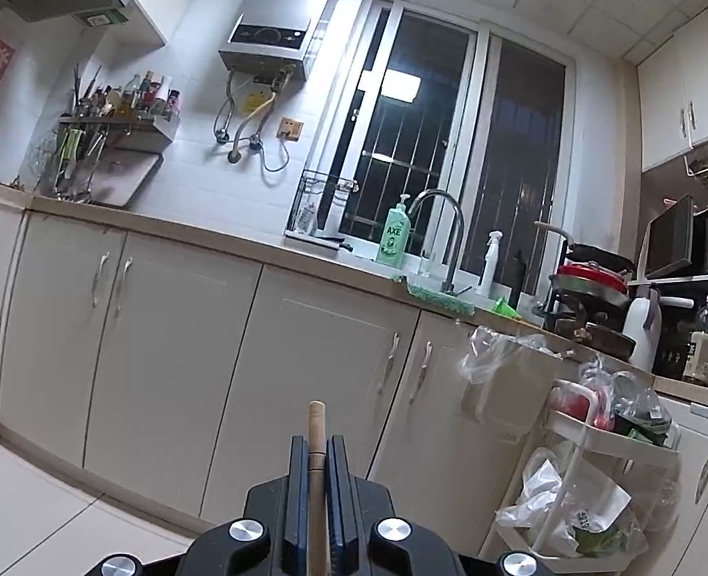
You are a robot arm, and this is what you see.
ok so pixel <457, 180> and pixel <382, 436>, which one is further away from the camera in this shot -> Pixel <457, 180>, I'd say.
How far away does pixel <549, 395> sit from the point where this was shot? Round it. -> It's about 82 centimeters away.
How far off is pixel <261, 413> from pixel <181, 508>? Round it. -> Straight line: 36 centimeters.
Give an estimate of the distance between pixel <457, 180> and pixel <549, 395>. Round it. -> Estimated: 107 centimeters.
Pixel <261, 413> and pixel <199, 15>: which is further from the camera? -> It's pixel <199, 15>.
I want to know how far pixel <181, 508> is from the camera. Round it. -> About 90 centimeters from the camera.
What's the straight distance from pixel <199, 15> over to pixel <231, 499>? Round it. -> Roughly 198 centimeters in a straight line.
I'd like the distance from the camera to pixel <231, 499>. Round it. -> Roughly 90 centimeters from the viewpoint.
